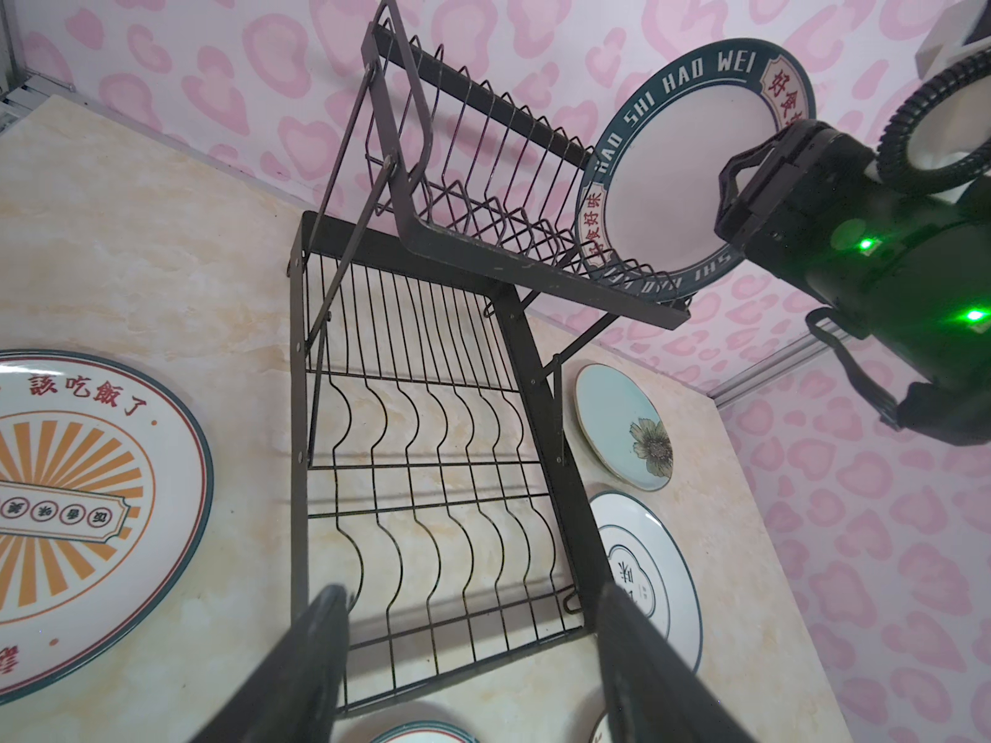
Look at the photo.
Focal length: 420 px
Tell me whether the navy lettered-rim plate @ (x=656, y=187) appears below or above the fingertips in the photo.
above
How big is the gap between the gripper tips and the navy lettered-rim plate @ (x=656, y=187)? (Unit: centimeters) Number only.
33.6
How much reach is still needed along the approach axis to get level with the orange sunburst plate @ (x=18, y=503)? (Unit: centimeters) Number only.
13.5
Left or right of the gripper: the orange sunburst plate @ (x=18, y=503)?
left
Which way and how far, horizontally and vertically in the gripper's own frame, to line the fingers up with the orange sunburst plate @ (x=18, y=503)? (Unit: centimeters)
left: 28.5, down: 9.9
